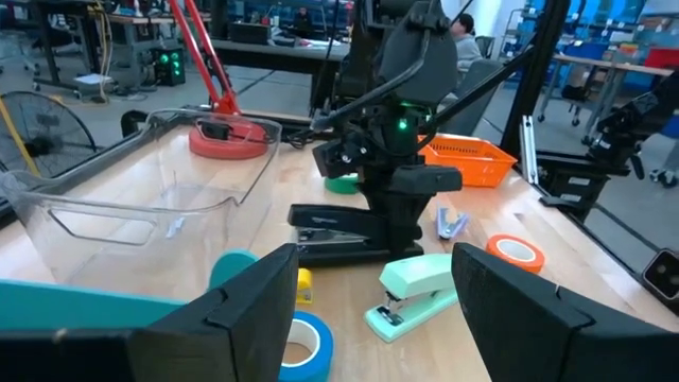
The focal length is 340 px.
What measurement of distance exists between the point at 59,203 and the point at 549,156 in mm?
862

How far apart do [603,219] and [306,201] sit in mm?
2898

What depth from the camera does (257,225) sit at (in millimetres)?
419

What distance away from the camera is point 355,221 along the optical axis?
371 millimetres

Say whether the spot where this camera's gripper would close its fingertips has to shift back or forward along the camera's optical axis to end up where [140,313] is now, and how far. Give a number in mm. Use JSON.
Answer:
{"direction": "forward", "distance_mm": 109}

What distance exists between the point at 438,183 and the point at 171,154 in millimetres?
475

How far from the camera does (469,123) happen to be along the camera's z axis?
120.3 cm

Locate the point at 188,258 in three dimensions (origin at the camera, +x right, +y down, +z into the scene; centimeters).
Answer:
(-12.1, 5.0, 26.8)

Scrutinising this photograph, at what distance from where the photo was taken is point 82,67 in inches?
162.85

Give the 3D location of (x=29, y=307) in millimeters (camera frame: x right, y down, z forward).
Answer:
(-203, 73, 221)

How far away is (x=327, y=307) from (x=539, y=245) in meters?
0.313

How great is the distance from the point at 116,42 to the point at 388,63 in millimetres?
4925

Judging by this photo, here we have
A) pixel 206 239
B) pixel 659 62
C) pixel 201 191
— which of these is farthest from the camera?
pixel 659 62

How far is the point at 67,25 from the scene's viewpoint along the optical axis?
395.6cm

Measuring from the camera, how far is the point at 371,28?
0.314 metres

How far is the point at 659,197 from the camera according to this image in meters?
3.034

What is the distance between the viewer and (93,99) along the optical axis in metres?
3.775

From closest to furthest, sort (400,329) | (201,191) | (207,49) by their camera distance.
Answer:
(400,329) < (201,191) < (207,49)

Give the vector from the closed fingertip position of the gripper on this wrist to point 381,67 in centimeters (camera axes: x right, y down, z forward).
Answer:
(2.1, -12.0, 16.4)

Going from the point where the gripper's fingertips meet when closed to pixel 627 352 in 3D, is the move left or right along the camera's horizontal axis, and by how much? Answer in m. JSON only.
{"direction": "right", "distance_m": 0.031}

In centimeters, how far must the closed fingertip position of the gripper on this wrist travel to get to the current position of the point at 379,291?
24.7

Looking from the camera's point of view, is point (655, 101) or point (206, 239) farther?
point (655, 101)

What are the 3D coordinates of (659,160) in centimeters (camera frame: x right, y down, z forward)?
(338.0, -35.9, 362.3)

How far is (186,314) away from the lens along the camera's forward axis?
63mm

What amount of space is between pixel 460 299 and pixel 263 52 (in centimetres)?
103.9

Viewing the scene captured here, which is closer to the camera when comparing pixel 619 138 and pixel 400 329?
pixel 400 329

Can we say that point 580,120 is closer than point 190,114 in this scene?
No
